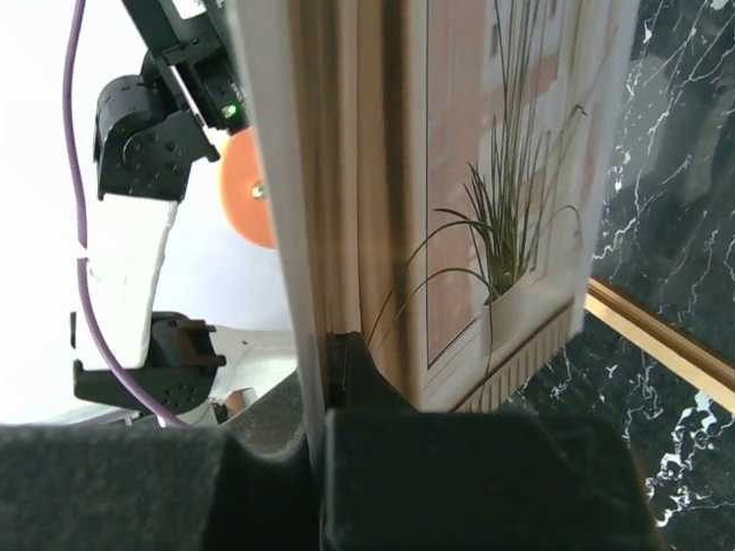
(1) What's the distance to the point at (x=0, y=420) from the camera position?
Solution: Looks like 84.3 cm.
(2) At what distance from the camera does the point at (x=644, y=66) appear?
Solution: The depth is 33.9 cm.
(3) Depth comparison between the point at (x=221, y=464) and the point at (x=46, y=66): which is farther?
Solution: The point at (x=46, y=66) is more distant.
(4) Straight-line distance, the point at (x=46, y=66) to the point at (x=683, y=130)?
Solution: About 64.8 cm apart.
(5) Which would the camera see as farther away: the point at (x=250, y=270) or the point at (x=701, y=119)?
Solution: Probably the point at (x=250, y=270).
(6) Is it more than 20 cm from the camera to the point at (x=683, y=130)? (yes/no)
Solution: Yes
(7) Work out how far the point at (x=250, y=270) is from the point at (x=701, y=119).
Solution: Looks like 71.0 cm.
